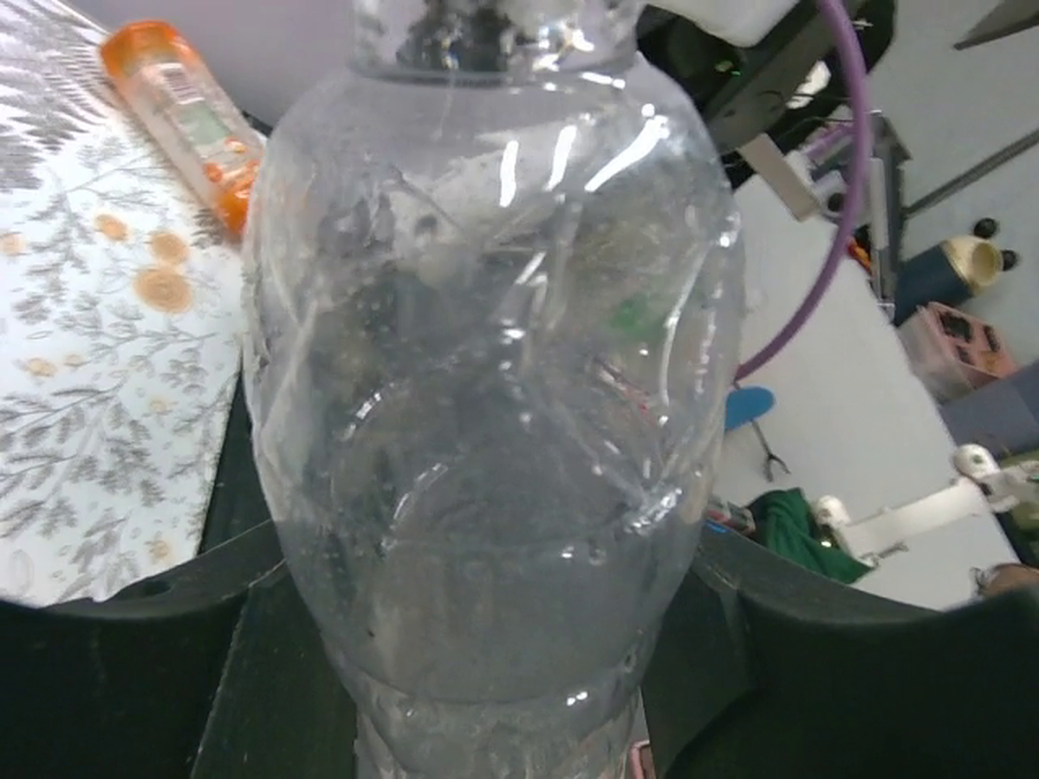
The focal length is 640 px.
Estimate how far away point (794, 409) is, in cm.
223.2
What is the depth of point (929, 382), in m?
2.005
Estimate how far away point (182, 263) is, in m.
0.480
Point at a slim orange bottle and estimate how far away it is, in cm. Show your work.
Pixel: (156, 72)
Endpoints: (161, 146), (226, 97)
Span in the image = sqrt((226 - 161)^2 + (146 - 97)^2) = 81 px
True span ≈ 6.6 cm
Distance = focal length * true span / span in the image = 640 * 6.6 / 81 = 52.1 cm
